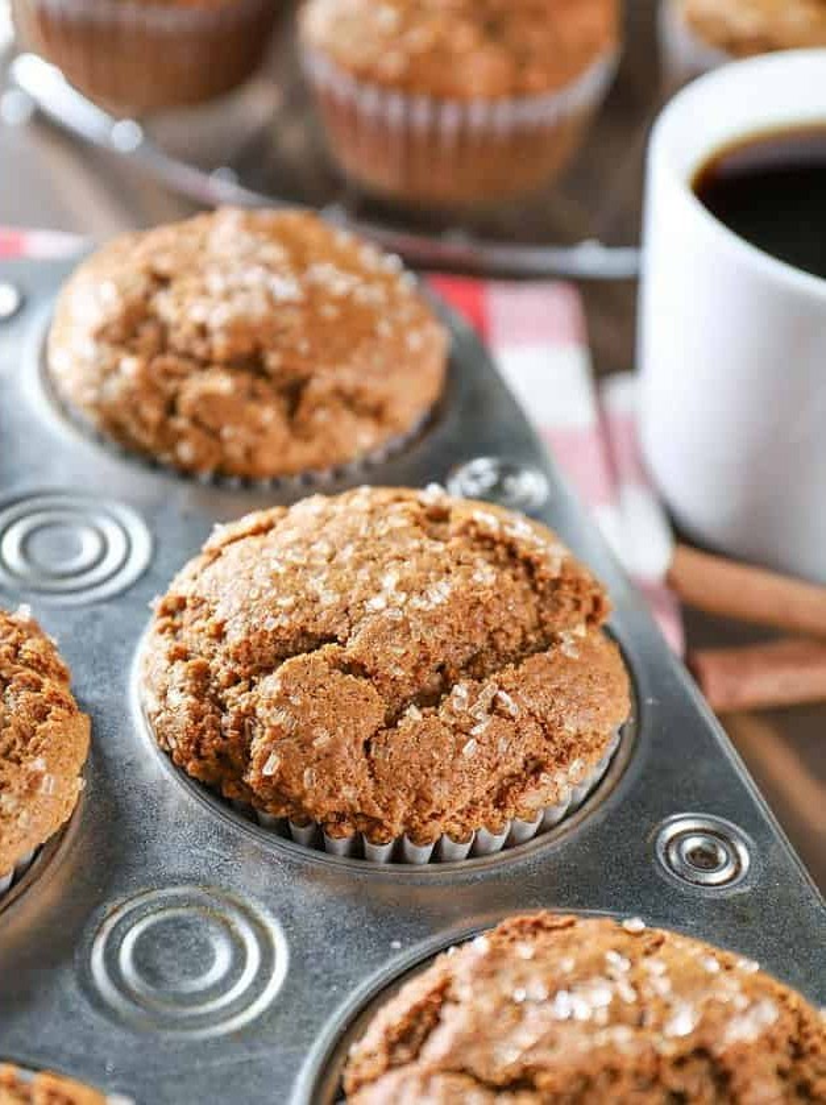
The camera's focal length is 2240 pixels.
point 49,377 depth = 0.40 m
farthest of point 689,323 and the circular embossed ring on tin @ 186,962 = point 689,323
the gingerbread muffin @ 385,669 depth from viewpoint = 0.33 m
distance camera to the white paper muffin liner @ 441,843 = 0.33 m
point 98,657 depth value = 0.35 m
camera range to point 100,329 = 0.39 m
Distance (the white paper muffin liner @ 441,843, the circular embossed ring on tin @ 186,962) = 0.04 m
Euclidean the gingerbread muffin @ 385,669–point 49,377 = 0.10 m
